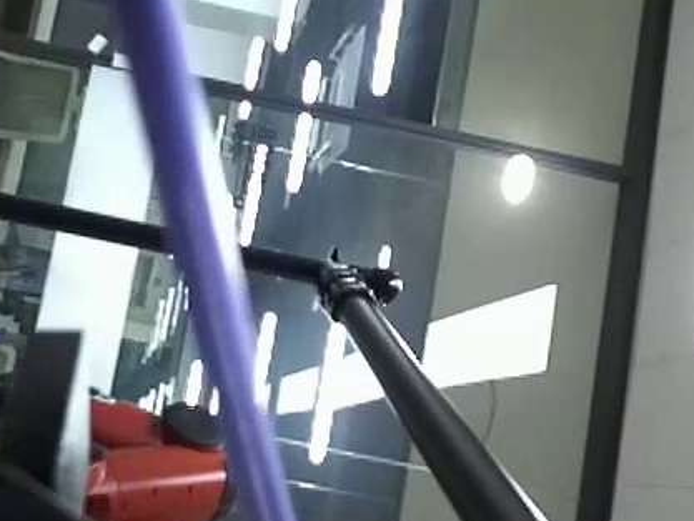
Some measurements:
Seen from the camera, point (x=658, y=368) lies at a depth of 319 centimetres.
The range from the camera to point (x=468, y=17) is 364 centimetres.
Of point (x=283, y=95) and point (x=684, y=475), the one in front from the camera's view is point (x=684, y=475).
